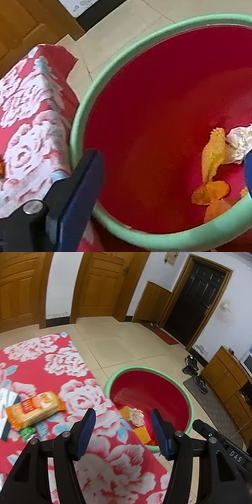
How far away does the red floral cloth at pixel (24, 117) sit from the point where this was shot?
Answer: ~344 mm
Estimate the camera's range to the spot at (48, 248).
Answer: ~75 mm
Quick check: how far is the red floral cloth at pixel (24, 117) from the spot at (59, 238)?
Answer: ~292 mm
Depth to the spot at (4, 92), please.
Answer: ~448 mm
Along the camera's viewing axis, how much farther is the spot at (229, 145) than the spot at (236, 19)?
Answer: ~163 mm
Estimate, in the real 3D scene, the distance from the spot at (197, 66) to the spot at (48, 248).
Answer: ~301 mm
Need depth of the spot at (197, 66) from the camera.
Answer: ~331 mm
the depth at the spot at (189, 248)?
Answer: ~176 mm
